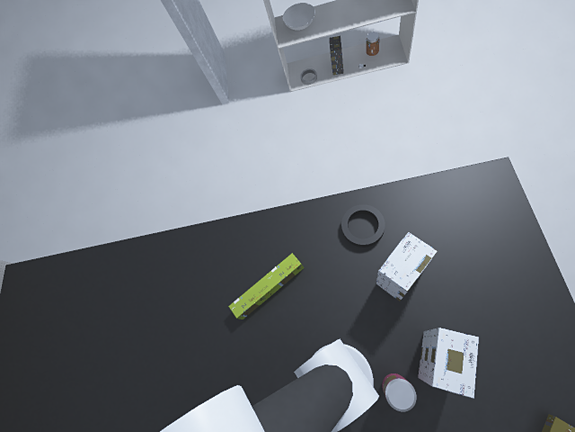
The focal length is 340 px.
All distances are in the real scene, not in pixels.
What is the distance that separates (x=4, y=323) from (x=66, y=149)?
1.50 m

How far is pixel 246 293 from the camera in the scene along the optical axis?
81.9 centimetres

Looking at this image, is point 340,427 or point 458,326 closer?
point 340,427

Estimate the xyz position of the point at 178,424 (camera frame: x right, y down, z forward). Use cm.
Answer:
(-8.3, 15.8, 25.6)

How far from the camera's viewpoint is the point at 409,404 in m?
0.59

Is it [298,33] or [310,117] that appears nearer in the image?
[298,33]

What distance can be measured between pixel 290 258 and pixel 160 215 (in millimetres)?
1222

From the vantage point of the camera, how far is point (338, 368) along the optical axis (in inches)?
23.35

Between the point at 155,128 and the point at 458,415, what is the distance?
6.632 feet

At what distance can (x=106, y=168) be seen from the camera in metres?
2.02

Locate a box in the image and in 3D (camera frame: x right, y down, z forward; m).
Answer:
(266, 287), at (-0.051, 0.173, 0.814)

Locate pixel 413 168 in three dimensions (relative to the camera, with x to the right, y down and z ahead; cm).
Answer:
(60.4, -22.6, 161.2)

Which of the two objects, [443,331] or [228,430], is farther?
[443,331]

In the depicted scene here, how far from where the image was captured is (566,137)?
1.51 m

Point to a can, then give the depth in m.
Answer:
(399,392), 0.604 m

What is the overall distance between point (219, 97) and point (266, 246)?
134.2 centimetres

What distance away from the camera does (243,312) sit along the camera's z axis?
0.81 meters

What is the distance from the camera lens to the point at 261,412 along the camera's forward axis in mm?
350

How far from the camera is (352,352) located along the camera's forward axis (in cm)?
73.4
